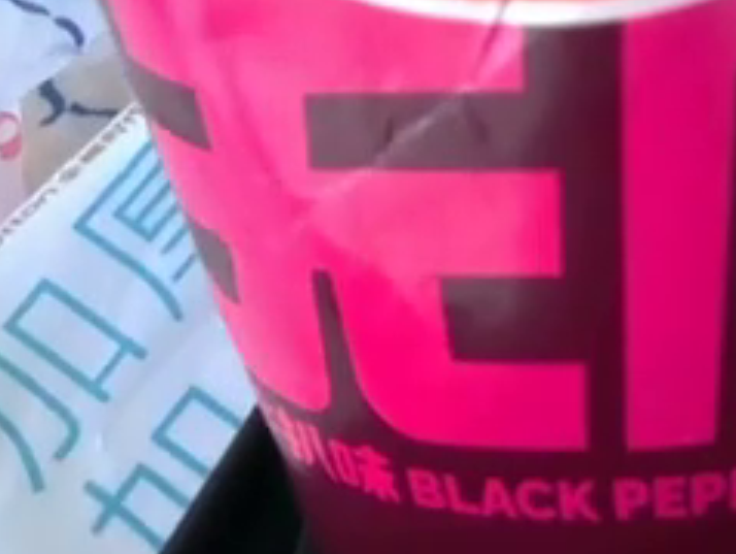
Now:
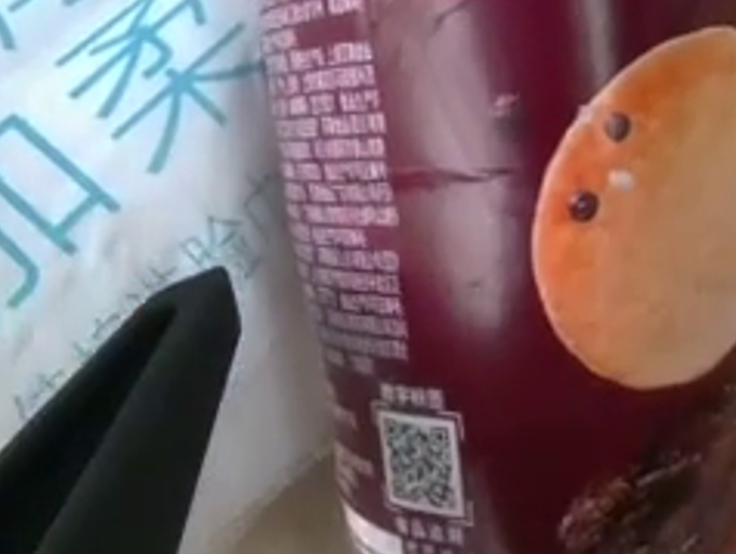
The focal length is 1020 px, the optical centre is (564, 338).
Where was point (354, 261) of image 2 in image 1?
moved
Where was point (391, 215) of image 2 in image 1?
moved
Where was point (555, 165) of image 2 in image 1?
moved
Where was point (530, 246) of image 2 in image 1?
moved
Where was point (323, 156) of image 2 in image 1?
moved
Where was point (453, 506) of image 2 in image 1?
moved
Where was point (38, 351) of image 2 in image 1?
out of view
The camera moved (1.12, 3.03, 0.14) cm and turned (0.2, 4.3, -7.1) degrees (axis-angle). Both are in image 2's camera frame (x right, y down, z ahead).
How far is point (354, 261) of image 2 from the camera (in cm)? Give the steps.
Match in image 1: it moved, so can't triangulate
Estimated depth ≈ 11.2 cm
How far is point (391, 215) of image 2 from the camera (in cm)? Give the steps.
Match in image 1: it moved, so can't triangulate
Estimated depth ≈ 10.7 cm
